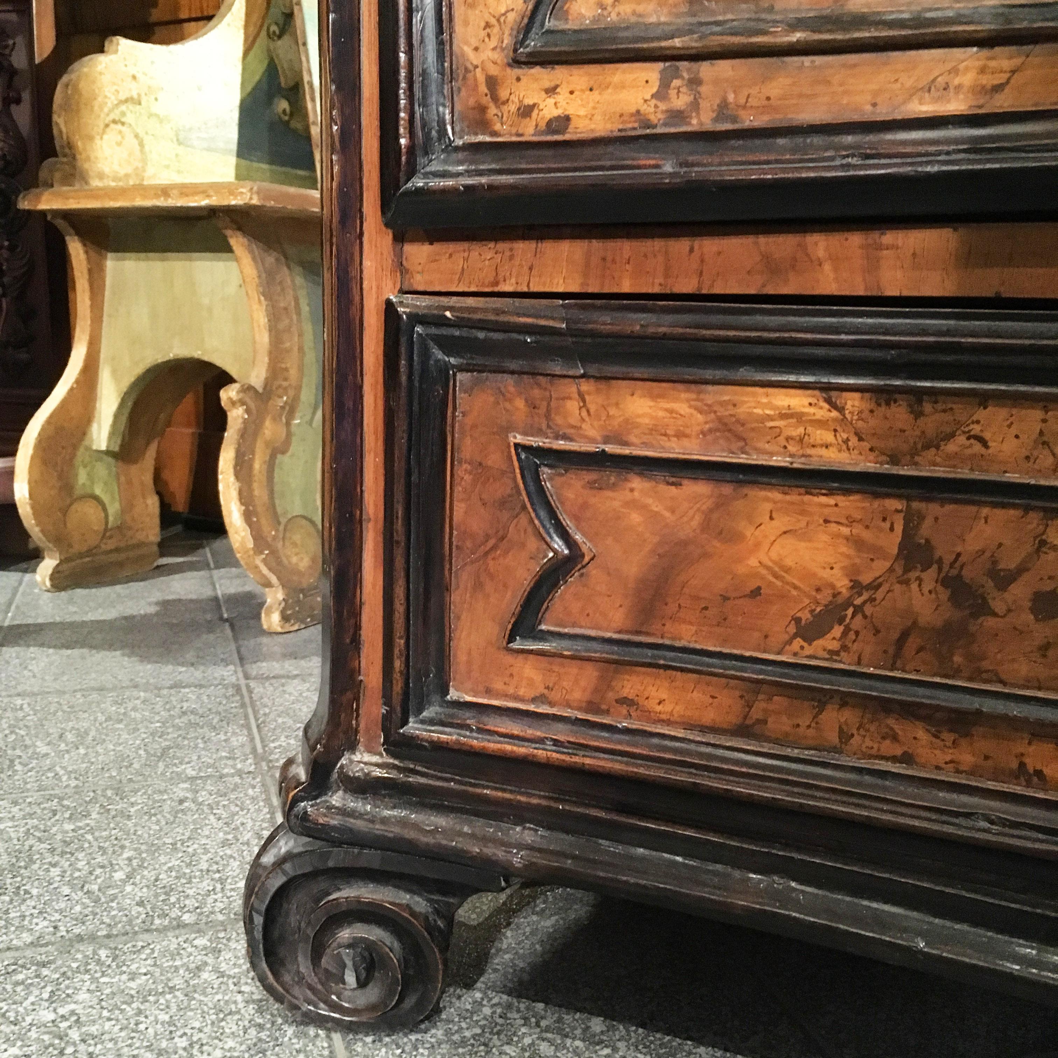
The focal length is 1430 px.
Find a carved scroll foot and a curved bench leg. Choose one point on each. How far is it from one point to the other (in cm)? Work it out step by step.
Carved scroll foot: pixel (353, 929), depth ≈ 85.3 cm
Curved bench leg: pixel (274, 429), depth ≈ 144.0 cm
Difference in the image plane ≈ 37.1 cm
Depth difference = 144.0 - 85.3 = 58.7 cm
Distance = √(difference in the image plane² + depth difference²) = √(37.1² + 58.7²) = 69.4 cm
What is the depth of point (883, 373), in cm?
76.5
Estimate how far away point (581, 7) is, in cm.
77.1
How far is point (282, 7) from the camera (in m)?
1.474
